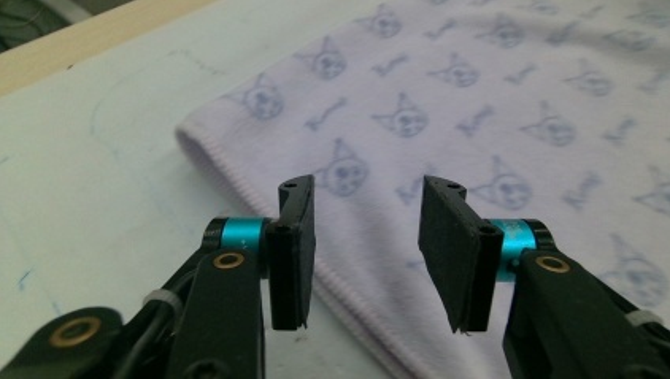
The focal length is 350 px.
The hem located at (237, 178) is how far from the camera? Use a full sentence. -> Measured from the camera, the hem located at (237, 178) is 16.5 centimetres away.
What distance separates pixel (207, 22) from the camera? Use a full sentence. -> The estimated depth of pixel (207, 22) from the camera is 23.5 centimetres.
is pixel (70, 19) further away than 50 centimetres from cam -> yes
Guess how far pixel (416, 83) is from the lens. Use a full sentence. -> The z-distance from the camera to pixel (416, 83) is 20.8 centimetres.
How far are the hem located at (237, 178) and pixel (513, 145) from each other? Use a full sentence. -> As the crow flies, the hem located at (237, 178) to pixel (513, 145) is 14.6 centimetres.
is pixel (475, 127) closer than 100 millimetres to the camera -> no
